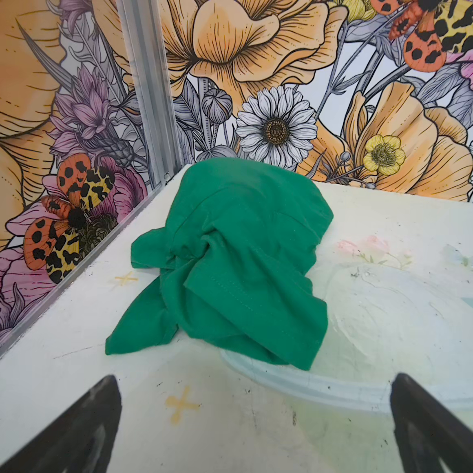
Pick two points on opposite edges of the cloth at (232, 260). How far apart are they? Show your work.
Actual size ≈ 17.3 cm
Edge pixels: (130, 253), (311, 267)
Size in the image = √((311 − 130)² + (267 − 253)²) = 182 px
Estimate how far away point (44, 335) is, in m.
0.230
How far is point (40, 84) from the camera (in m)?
0.272
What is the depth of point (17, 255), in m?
0.275
